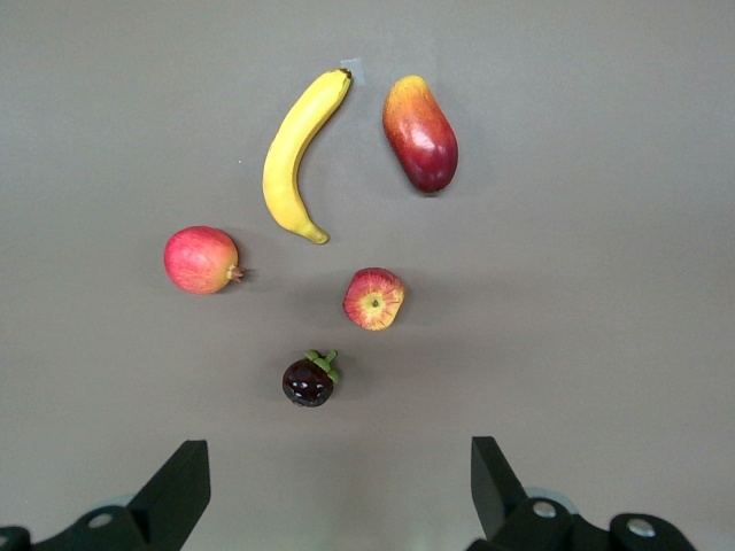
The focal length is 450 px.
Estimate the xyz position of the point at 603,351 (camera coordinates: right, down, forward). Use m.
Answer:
(0.289, 0.089, 0.549)

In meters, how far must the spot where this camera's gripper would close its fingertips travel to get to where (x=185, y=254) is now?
0.371

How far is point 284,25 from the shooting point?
480 millimetres

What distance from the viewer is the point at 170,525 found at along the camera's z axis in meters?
0.122

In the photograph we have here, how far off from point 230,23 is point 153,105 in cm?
12.6

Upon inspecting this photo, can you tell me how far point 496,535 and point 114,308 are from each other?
0.586 meters

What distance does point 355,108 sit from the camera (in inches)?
19.55

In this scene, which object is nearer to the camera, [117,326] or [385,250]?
[385,250]

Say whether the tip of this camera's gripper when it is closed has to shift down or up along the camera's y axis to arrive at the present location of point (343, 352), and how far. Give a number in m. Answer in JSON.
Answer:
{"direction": "down", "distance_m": 0.029}

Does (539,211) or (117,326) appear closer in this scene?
(539,211)

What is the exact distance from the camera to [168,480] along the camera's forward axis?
12.2cm

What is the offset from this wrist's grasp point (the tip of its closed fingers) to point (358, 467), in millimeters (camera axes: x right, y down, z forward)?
(-6, 192, 437)

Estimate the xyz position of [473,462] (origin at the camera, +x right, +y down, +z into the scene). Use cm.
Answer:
(3.7, 6.5, 15.8)

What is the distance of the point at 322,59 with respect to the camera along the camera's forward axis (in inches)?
19.14

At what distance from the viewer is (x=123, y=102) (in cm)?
50.4

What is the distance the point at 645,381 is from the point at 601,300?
0.127 meters

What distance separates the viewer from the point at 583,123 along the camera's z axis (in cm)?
49.1

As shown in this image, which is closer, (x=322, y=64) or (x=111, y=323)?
(x=322, y=64)

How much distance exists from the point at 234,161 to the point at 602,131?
417mm

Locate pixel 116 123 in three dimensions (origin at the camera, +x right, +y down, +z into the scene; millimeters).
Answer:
(-294, -181, 509)

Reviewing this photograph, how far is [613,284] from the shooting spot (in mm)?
530

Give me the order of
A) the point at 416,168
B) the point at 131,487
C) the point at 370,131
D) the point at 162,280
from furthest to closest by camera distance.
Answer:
the point at 131,487, the point at 162,280, the point at 370,131, the point at 416,168

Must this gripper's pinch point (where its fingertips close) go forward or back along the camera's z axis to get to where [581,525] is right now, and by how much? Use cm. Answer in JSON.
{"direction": "back", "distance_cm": 6.0}

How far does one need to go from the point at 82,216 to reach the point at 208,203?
0.159m

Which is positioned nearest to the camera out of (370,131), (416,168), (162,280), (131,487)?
(416,168)

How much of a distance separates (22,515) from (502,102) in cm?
85.7

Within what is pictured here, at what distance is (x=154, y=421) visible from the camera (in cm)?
59.7
